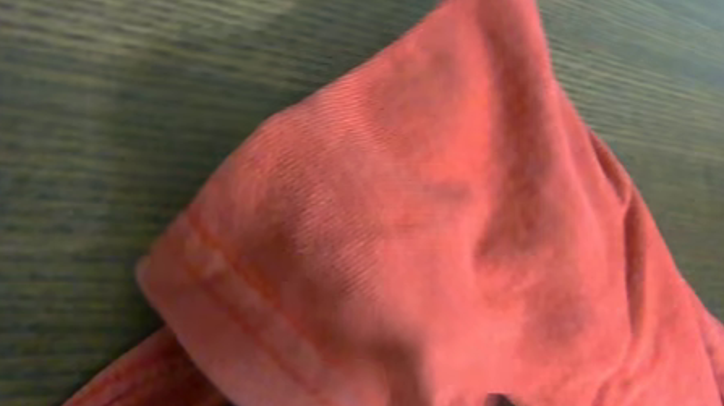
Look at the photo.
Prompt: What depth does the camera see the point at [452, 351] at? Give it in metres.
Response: Roughly 0.121 m

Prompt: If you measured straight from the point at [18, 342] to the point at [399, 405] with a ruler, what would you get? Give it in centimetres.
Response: Roughly 7.3 cm

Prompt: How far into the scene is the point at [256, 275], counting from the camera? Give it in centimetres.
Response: Roughly 10.4 cm

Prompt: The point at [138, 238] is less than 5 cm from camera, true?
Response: No

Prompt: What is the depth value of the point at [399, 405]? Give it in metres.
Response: Roughly 0.113 m

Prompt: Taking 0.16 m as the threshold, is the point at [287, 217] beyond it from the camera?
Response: No

